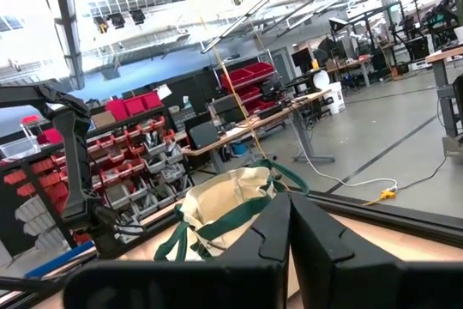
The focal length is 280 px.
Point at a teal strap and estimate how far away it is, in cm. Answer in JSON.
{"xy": [239, 215], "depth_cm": 30.7}
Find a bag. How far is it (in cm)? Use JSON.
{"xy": [225, 202], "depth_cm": 46.4}
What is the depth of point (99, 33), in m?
4.220
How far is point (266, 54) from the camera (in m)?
5.659
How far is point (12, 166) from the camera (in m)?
2.252
